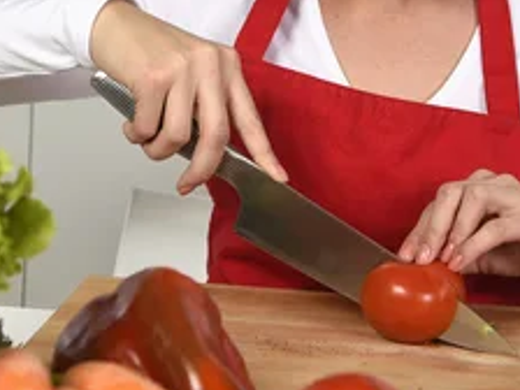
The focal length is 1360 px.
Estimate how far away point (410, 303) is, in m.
1.078
